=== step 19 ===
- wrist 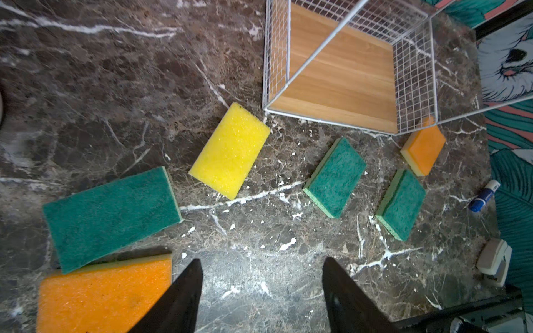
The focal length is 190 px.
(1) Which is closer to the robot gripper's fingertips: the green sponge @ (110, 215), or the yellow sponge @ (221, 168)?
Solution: The yellow sponge
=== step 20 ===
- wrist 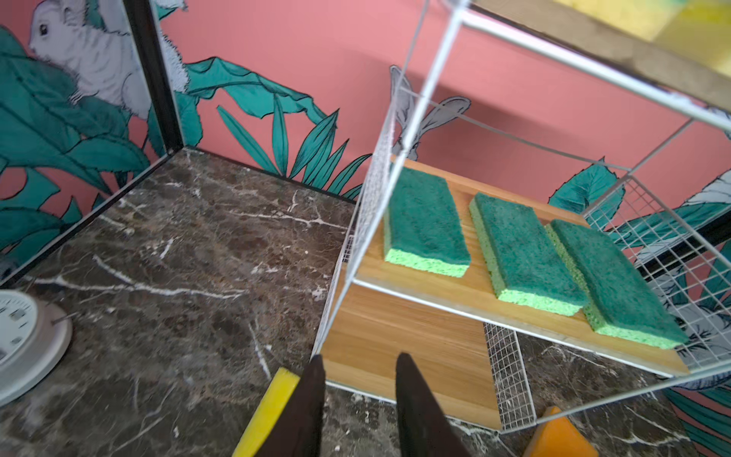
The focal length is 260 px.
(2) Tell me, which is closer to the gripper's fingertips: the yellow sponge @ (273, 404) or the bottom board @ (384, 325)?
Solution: The yellow sponge
